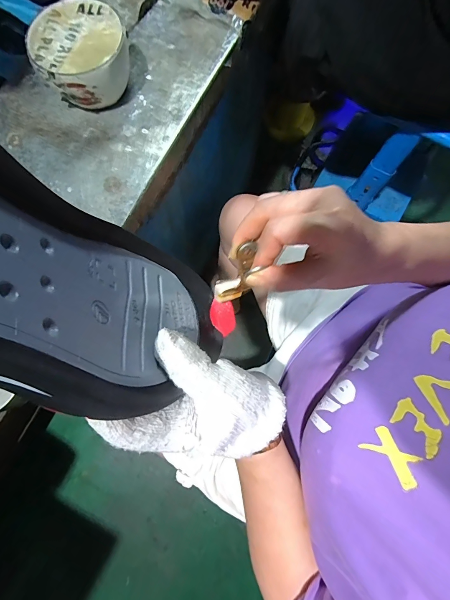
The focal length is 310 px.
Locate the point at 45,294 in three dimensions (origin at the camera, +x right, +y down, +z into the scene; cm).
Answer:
(-8.0, -0.2, 13.8)

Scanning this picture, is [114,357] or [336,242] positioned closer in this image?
[114,357]

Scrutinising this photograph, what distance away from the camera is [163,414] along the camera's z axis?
0.639ft

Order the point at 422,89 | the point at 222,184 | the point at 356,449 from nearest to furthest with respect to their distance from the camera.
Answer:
the point at 356,449 < the point at 422,89 < the point at 222,184

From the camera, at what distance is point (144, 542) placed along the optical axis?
87.5 cm

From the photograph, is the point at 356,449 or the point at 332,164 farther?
the point at 332,164

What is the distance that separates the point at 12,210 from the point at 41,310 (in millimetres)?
47

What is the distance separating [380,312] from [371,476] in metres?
0.174

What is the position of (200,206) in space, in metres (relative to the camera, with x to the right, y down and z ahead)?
(-0.054, -0.204, 0.686)

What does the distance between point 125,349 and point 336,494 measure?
168 millimetres

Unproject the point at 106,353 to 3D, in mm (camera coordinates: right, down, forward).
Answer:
(-62, 28, 163)

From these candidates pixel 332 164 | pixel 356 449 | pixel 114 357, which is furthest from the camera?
pixel 332 164

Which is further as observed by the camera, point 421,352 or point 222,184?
point 222,184

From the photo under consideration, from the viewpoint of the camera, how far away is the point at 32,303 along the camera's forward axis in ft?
0.421

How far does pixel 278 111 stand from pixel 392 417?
3.798 ft

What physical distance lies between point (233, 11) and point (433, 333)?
472 mm

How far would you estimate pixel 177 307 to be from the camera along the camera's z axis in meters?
0.246

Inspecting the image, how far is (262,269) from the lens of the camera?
9.08 inches

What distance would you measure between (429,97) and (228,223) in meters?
0.357

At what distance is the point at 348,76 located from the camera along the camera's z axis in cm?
50.5

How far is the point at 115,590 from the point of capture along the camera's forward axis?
2.828 feet

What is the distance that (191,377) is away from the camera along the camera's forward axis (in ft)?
0.636

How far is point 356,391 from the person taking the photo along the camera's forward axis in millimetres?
247
